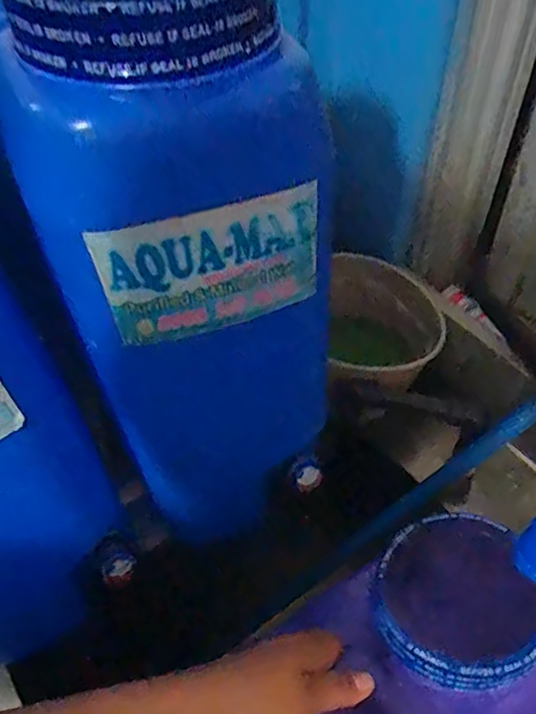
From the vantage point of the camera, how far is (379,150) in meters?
0.65

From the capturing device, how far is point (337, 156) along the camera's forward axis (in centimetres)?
63.8

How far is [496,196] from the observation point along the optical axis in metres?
0.70

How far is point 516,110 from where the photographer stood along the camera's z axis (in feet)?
2.11

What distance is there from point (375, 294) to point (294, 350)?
312 mm

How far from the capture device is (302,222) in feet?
1.08

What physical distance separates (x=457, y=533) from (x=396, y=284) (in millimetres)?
372

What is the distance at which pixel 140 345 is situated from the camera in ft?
1.13

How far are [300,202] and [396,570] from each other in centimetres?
23.7

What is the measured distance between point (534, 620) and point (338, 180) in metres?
0.49

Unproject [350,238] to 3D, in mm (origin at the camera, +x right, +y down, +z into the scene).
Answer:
(101, -134, 700)

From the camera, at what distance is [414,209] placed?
669 mm

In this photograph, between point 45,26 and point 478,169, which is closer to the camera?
point 45,26

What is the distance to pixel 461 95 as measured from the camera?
593 mm

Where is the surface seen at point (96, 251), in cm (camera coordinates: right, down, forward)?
(-8.3, -4.8, 29.9)

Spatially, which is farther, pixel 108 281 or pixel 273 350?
pixel 273 350

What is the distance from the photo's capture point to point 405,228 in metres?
0.68

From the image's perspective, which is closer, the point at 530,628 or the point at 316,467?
the point at 530,628

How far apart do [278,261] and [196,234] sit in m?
0.05

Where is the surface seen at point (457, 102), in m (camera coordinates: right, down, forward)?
(0.190, -0.242, 0.595)

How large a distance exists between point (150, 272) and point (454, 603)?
274mm

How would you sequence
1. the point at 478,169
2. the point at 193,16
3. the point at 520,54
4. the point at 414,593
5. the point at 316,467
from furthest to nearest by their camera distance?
the point at 478,169, the point at 520,54, the point at 316,467, the point at 414,593, the point at 193,16

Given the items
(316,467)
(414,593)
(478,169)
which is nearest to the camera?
(414,593)
